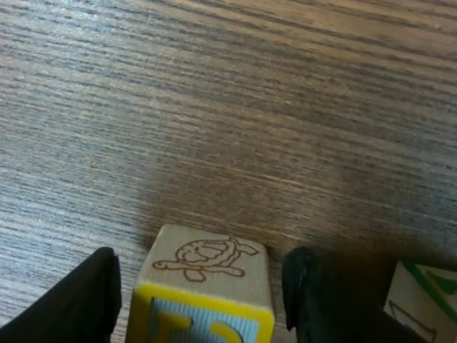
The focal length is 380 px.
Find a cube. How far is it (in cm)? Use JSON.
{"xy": [202, 291], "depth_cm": 7.9}
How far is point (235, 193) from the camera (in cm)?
10.4
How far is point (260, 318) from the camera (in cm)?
7.8
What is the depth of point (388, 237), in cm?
10.2
